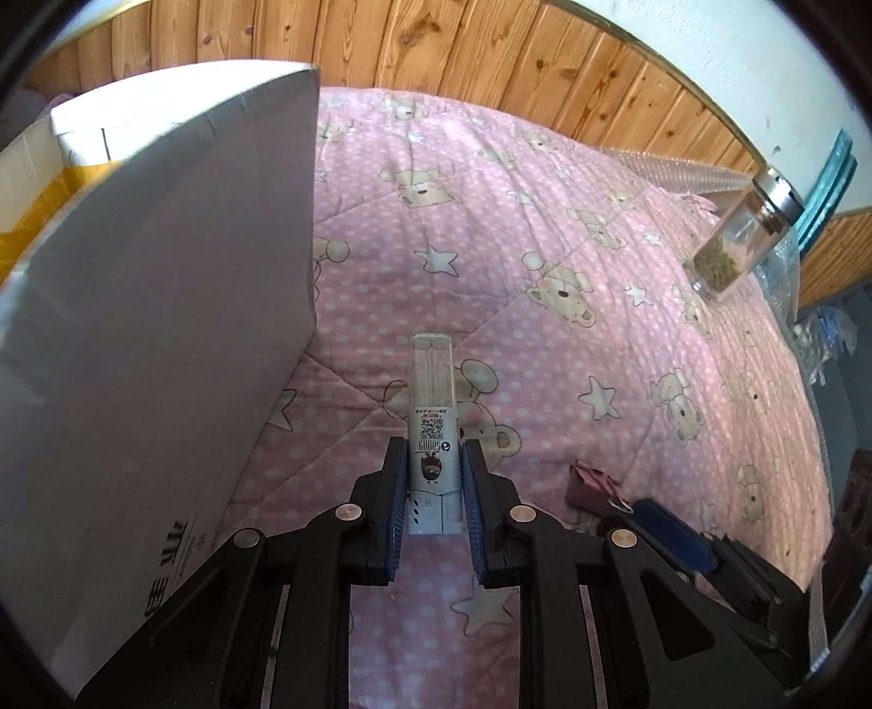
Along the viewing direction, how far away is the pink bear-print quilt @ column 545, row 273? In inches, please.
8.7 in, roughly.
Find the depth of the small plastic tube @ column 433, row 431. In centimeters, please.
Roughly 12.2 cm.
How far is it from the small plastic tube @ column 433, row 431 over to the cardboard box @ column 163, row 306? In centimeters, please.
Roughly 9.7 cm in a straight line.
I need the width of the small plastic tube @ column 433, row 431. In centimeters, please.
Just about 1.8 cm.
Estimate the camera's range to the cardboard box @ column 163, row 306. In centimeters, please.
Roughly 4.8 cm.
